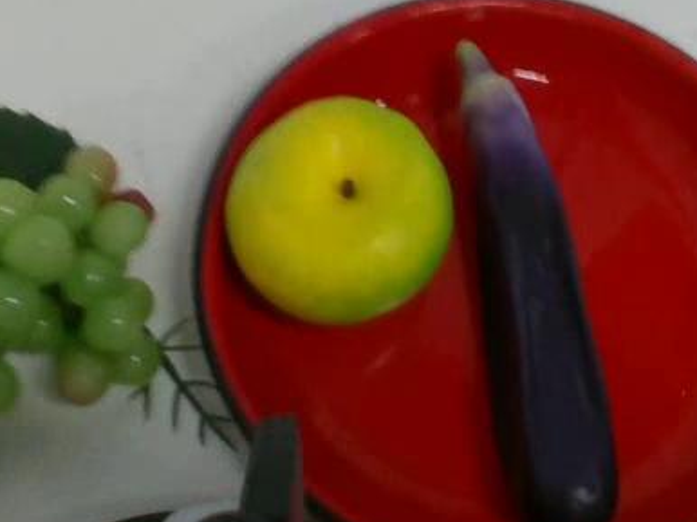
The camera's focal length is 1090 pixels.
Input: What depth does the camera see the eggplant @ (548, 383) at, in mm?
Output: 386 millimeters.
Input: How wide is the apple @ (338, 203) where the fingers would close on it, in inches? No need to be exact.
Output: 3 inches.
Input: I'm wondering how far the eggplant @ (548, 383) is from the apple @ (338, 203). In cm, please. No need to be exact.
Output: 10 centimeters.
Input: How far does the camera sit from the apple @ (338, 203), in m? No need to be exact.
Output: 0.38 meters.
